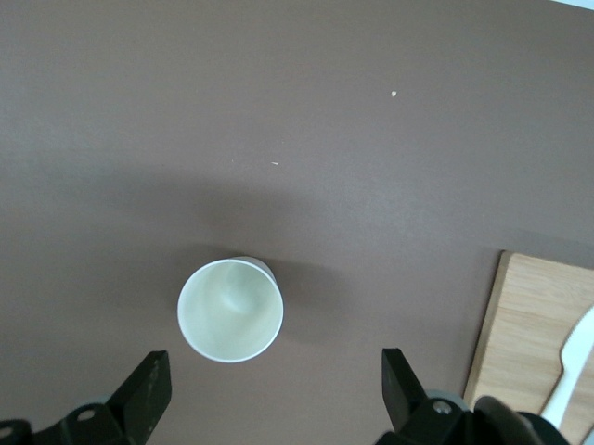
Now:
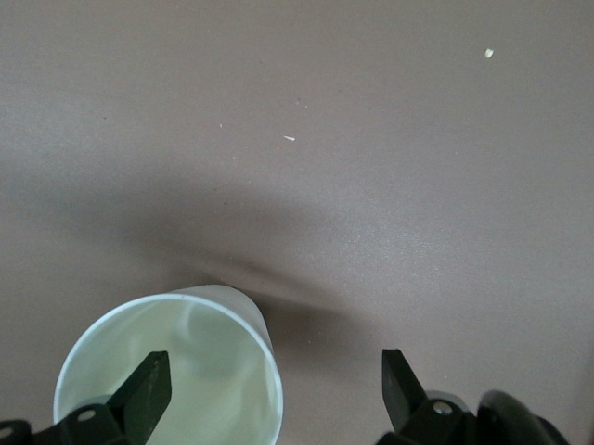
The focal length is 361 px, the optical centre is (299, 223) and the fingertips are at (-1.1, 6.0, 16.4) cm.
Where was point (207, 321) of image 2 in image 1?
[240, 276]
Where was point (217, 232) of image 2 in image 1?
[238, 221]
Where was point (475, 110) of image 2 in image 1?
[389, 130]
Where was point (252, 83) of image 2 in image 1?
[248, 133]
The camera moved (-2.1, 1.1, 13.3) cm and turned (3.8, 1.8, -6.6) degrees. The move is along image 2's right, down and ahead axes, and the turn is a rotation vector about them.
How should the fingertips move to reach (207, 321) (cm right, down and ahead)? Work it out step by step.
Same point in image 1: (240, 276)
Lens distortion: small
Without the rotation = (240, 276) rotated by (-3.8, -1.8, 6.6) degrees = (220, 293)
Disparity in y = 293 − 321 = -28 px
Pixels from centre = 293 − 223 = 70 px
Depth = (focal length × move down − pixels from centre × move ahead) / disparity = (361 × 1.1 − 70 × 13.3) / (-28) = (397.1 − 931) / (-28) = -533.9 / (-28) = 19.1 cm
Right of the camera = (x − centre x) × depth / focal length = (207 − 299) × 19.1 / 361 = -4.9 cm
Down from the camera = (y − centre y) × depth / focal length = (321 − 223) × 19.1 / 361 = 5.2 cm
Offset = (right, down, depth) − fingertips = (-4.9, 5.2, 19.1) − (-1.1, 6.0, 16.4) = (-3.8, -0.8, 2.7) cm
Between the fingers? no
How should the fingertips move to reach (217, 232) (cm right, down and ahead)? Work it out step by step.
Same point in image 1: (238, 221)
Lens distortion: small
Without the rotation = (238, 221) rotated by (-3.8, -1.8, 6.6) degrees = (225, 237)
Disparity in x = 225 − 217 = 8 px, too small to triangulate
Depth by eye ≈ 19.8 cm
Right of the camera = (x − centre x) × depth / focal length = (217 − 299) × 19.8 / 361 = -4.5 cm
Down from the camera = (y − centre y) × depth / focal length = (232 − 223) × 19.8 / 361 = 0.5 cm
Offset = (right, down, depth) − fingertips = (-4.5, 0.5, 19.8) − (-1.1, 6.0, 16.4) = (-3.4, -5.5, 3.4) cm
Between the fingers? no
